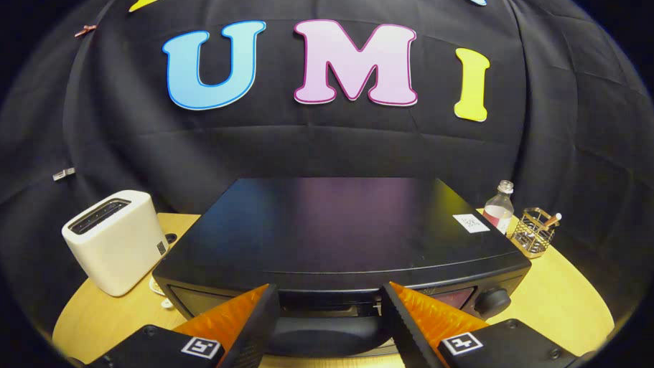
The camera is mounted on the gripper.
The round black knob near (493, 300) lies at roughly 5.7 inches from the camera.
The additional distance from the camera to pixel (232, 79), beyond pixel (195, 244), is 15.1 inches.
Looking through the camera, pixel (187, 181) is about 25.7 inches away.
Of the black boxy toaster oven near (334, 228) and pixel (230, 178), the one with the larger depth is pixel (230, 178).
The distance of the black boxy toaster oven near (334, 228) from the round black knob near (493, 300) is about 6.8 inches.
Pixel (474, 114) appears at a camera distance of 26.6 inches.
